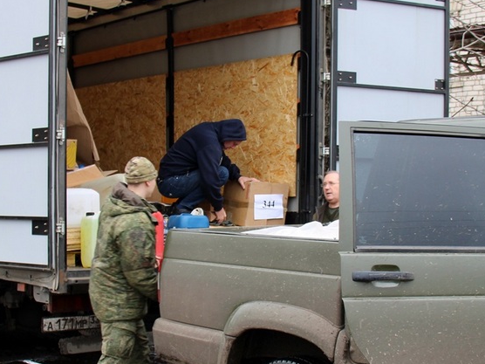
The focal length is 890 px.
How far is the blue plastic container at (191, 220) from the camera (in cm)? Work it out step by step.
Edges: (167, 221), (209, 220)
True span ≈ 31.0 cm
Span in pixels = √((209 − 167)² + (221 − 220)²) = 42 px
Depth = focal length × true span ÷ span in pixels = 890 × 31.0 ÷ 42 = 656.9 cm
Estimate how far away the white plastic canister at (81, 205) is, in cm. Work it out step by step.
Edges: (78, 187), (78, 227)
True span ≈ 30.0 cm
Span in pixels = 227 − 187 = 40 px
Depth = focal length × true span ÷ span in pixels = 890 × 30.0 ÷ 40 = 667.5 cm
